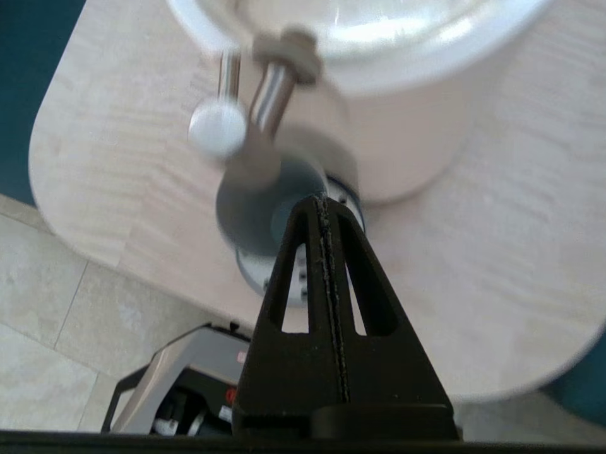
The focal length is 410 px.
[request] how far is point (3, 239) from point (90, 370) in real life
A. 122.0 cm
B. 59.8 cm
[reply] B. 59.8 cm
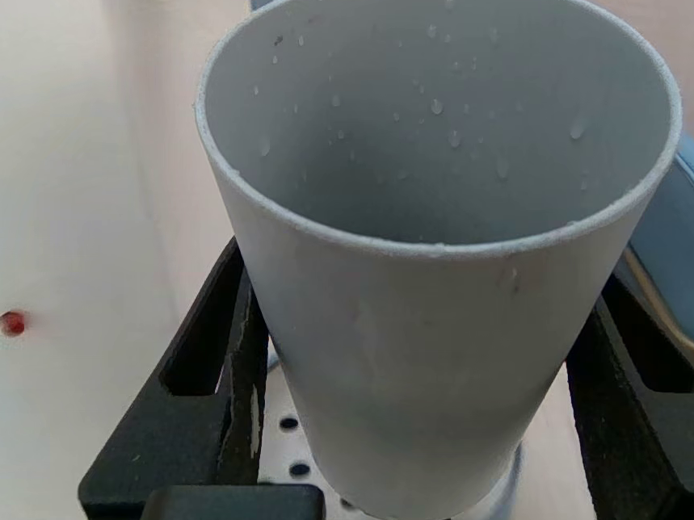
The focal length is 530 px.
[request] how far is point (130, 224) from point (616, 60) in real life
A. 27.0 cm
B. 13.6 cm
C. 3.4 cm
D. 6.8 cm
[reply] B. 13.6 cm
